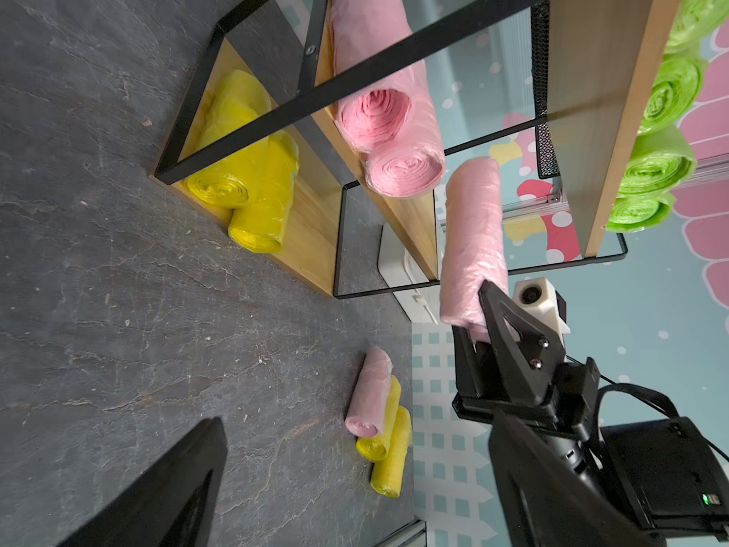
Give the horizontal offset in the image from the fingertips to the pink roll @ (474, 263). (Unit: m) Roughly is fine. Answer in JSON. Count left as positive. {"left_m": -0.09}
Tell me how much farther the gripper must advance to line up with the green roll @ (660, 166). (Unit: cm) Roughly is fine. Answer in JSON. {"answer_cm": 18}
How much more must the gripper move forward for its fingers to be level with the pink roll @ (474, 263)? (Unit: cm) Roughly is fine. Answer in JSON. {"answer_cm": 14}
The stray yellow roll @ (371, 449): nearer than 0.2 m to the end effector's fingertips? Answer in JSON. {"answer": false}
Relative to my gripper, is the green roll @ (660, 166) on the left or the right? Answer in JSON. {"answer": "right"}
